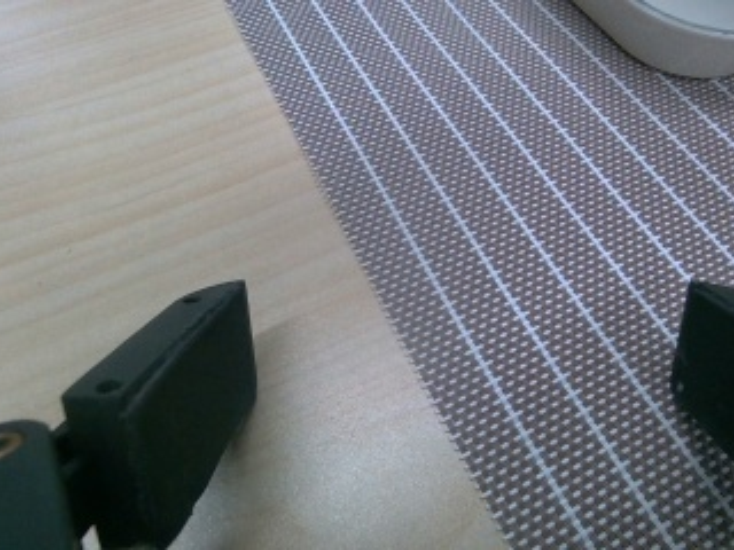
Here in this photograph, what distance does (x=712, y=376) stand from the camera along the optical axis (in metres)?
0.073

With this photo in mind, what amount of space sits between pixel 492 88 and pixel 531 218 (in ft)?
0.149

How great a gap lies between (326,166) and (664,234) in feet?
0.275

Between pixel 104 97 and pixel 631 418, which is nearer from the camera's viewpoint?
pixel 631 418

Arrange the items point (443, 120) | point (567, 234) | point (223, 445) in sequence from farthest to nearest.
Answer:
point (443, 120) > point (567, 234) > point (223, 445)

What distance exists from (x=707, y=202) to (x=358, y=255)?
0.086m

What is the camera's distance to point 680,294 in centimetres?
10.3

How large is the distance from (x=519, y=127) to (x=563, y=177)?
20 millimetres

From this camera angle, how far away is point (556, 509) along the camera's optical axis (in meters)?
0.086

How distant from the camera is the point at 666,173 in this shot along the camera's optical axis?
119 millimetres

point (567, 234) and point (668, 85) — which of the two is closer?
point (567, 234)

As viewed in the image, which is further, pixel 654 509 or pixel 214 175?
pixel 214 175

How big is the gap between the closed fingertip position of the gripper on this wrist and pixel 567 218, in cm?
3.5

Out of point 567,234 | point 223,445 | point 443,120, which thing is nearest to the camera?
point 223,445

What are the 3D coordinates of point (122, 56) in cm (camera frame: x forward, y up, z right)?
(15.5, 6.5, -7.2)

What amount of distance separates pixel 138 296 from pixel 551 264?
9.2 cm

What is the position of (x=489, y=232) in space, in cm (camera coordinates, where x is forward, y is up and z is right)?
(11.5, 1.0, 2.9)

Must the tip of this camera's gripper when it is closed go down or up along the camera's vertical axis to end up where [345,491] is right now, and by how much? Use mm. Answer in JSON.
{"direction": "down", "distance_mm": 32}

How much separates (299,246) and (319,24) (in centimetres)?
8.2

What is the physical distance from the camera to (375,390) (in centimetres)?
10.0

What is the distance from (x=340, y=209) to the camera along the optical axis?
0.398 feet

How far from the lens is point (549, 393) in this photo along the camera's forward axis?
0.096 metres

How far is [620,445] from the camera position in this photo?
0.090 meters

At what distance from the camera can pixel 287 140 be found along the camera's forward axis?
0.439 feet

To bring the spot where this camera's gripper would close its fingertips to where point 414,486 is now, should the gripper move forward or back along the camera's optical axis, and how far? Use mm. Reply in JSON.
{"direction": "back", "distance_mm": 22}

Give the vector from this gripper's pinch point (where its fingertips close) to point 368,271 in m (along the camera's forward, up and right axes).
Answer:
(0.001, 0.008, -0.020)

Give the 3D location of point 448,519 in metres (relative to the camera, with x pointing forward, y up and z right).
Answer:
(0.087, -0.043, 0.015)
